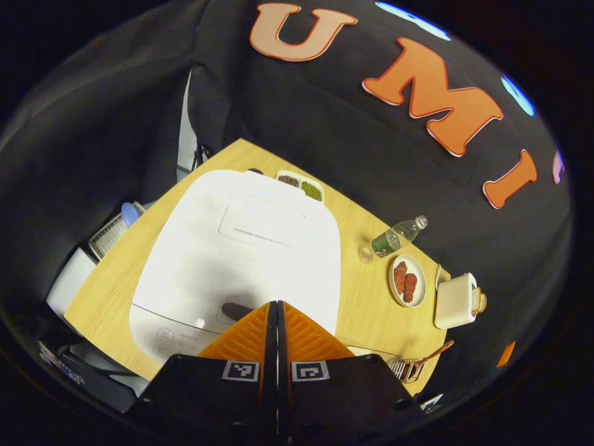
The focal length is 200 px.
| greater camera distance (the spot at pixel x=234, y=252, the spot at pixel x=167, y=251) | the spot at pixel x=234, y=252 |
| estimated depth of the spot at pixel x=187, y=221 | 207 mm |
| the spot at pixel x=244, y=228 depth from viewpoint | 239 mm |
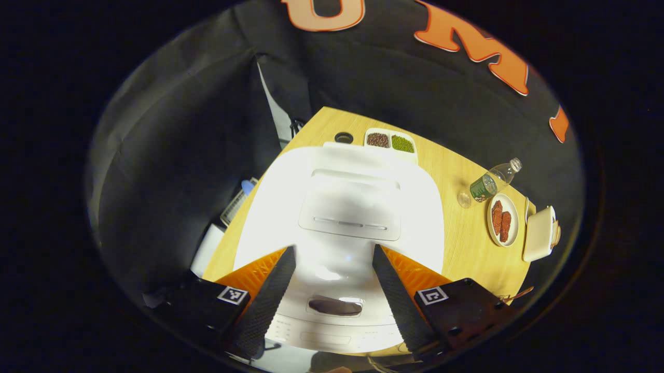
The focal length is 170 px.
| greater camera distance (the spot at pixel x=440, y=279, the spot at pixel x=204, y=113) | the spot at pixel x=204, y=113 |
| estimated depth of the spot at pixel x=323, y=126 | 551 mm |
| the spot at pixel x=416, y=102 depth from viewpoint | 422 mm |
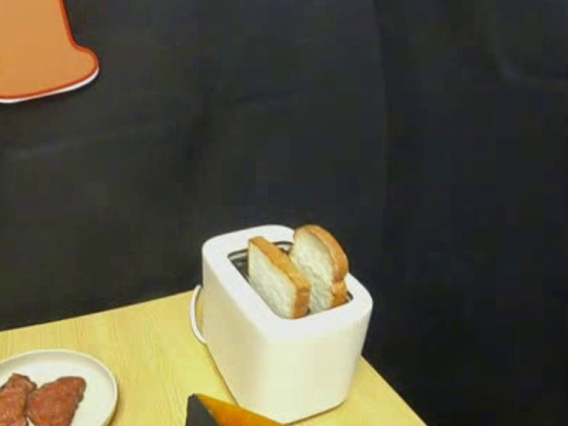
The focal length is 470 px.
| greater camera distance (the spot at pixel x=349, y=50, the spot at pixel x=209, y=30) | the spot at pixel x=349, y=50 |
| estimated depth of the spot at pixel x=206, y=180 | 731 mm |
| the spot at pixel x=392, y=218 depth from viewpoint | 869 mm |
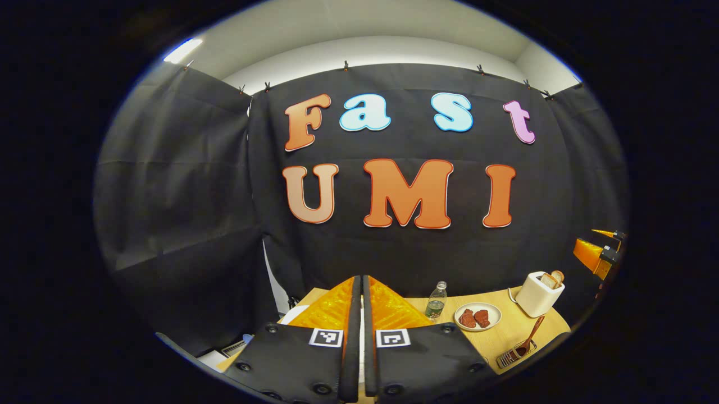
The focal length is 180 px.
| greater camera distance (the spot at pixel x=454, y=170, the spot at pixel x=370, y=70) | the spot at pixel x=370, y=70 |
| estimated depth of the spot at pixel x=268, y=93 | 921 mm |
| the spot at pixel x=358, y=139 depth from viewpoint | 771 mm |
